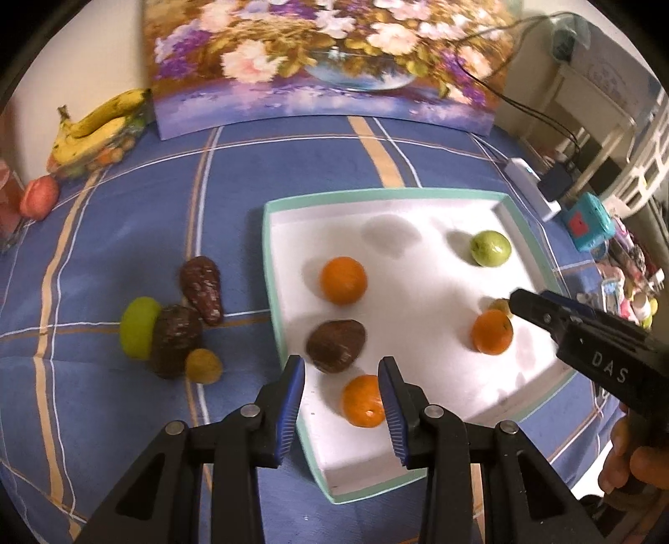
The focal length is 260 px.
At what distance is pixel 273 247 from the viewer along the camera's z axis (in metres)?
0.21

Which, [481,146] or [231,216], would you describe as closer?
[231,216]

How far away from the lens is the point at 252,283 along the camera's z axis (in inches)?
7.99

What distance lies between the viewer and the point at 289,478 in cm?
14.7

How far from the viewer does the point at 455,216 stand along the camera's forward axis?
264 mm

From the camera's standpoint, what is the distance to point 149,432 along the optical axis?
14.0 cm

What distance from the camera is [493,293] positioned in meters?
0.23

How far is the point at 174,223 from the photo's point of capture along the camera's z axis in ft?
0.70

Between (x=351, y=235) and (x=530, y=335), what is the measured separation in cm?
21.7

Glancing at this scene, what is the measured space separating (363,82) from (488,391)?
16.61 inches

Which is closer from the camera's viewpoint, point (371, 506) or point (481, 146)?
point (371, 506)

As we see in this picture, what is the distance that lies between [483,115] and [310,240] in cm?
43.4

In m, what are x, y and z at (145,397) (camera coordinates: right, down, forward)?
(-0.155, 0.083, 0.151)

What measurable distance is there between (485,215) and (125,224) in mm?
432

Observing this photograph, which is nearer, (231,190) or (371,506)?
(371,506)

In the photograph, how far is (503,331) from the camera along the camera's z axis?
0.17m

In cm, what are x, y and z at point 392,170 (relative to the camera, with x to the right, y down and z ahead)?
(6.3, -14.5, 27.0)
